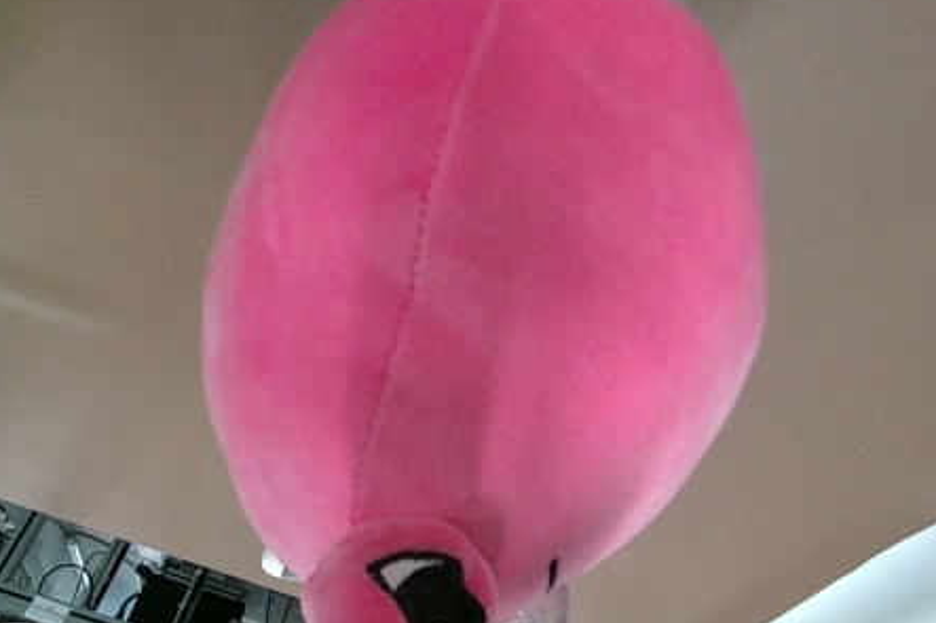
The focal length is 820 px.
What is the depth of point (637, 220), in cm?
17.0
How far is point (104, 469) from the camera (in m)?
1.079
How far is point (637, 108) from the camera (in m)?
0.176
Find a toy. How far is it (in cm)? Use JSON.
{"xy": [487, 275], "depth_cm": 16.0}
